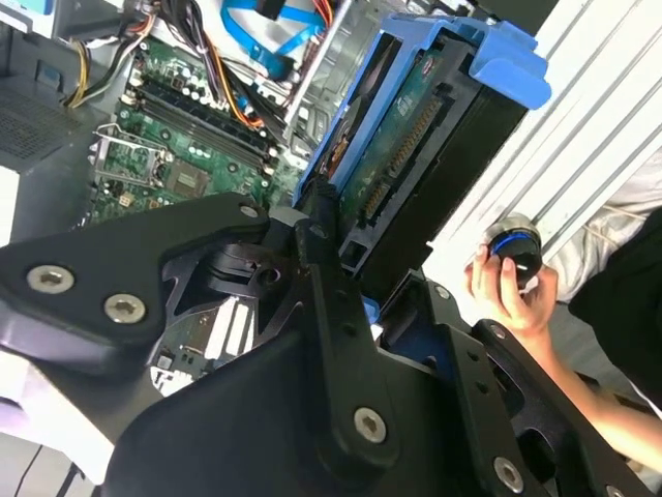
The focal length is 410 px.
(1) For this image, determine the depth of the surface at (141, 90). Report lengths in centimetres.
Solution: 39cm
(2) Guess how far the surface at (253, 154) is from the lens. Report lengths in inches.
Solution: 17in
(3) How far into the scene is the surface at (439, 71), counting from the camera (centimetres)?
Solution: 11cm
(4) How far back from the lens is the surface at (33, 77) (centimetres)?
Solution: 40cm
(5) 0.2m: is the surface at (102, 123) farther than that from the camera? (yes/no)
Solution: yes
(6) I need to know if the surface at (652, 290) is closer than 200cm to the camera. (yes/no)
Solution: yes
